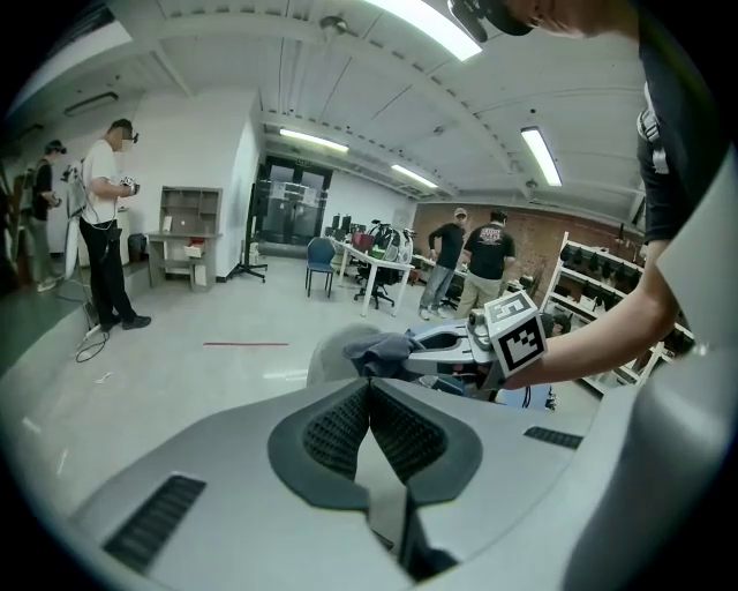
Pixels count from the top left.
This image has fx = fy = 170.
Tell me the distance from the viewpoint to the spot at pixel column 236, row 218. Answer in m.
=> 2.42 meters
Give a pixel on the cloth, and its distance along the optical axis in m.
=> column 386, row 350, 0.23 meters
